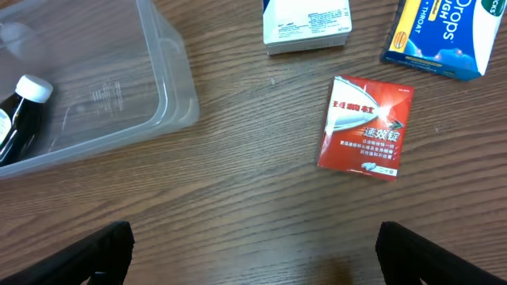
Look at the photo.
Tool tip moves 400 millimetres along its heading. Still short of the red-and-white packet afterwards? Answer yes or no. No.
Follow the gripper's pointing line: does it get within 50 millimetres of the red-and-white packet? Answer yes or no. No.
